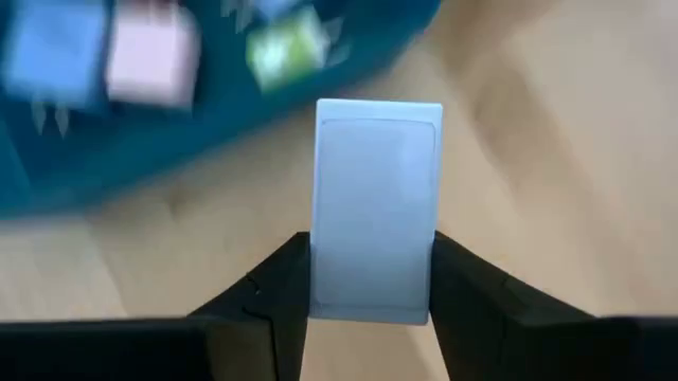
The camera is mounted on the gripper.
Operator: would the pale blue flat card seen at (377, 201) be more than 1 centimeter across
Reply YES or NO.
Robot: YES.
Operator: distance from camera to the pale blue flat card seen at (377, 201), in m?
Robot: 0.093 meters.
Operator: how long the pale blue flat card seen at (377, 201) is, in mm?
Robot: 60 millimeters.
